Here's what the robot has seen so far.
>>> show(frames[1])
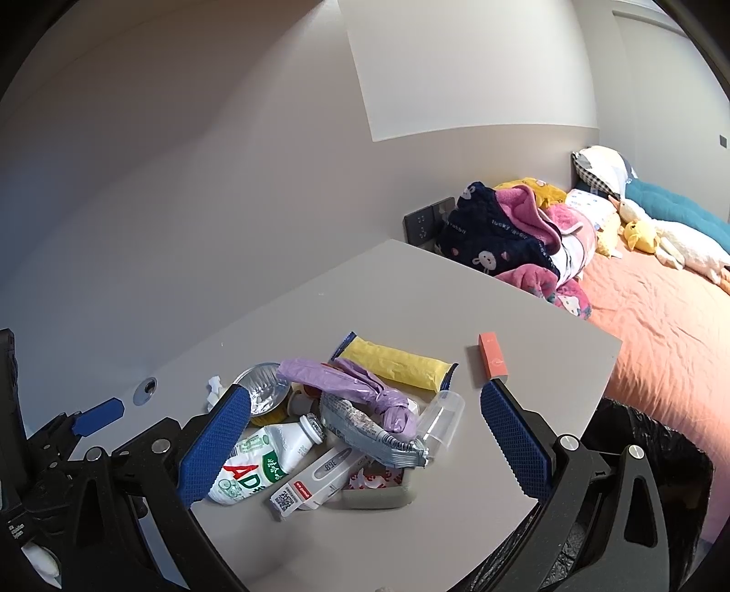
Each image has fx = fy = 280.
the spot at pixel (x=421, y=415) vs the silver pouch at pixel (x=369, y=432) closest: The silver pouch at pixel (x=369, y=432)
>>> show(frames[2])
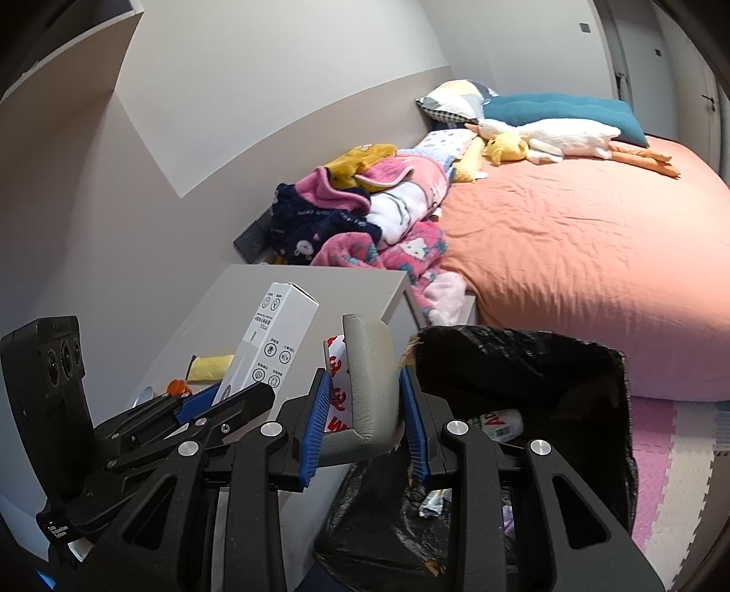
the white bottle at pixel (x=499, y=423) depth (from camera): 0.415 m
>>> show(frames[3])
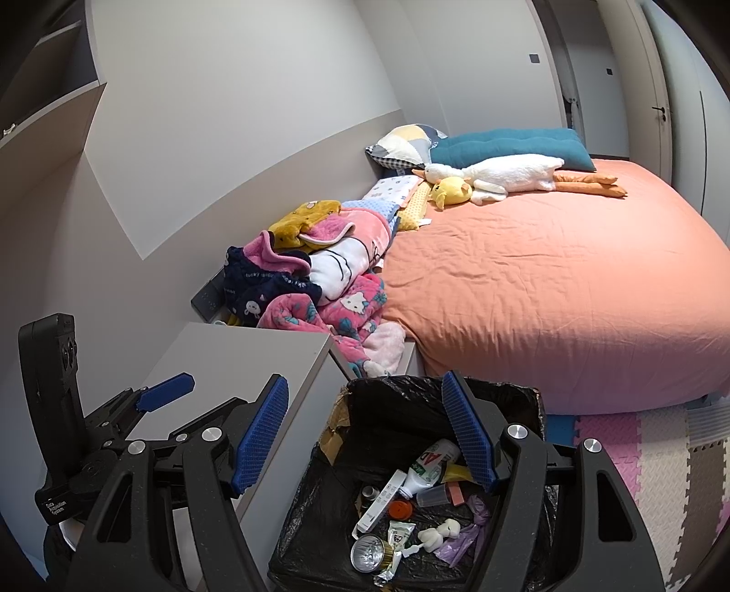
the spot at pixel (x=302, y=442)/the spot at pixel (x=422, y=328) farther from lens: The spot at pixel (x=422, y=328)
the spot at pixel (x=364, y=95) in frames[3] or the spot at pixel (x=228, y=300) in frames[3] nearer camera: The spot at pixel (x=228, y=300) in frames[3]
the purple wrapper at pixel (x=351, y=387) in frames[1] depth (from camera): 0.243 m
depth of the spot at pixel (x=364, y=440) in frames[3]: 0.490 m
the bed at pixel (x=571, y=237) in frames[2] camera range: 0.643 m
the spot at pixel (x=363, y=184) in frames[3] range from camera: 1.514 m
